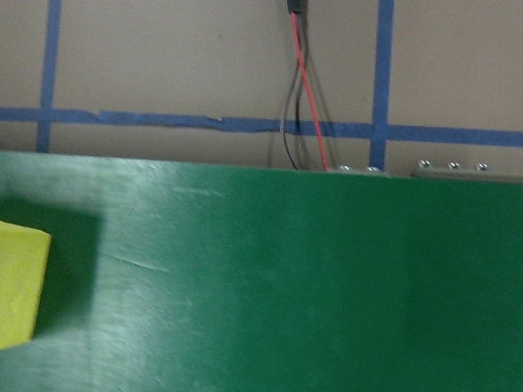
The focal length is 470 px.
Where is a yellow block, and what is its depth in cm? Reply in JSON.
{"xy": [8, 253], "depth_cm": 24.2}
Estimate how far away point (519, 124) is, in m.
0.297
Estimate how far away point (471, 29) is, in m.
0.301
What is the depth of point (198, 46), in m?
0.323
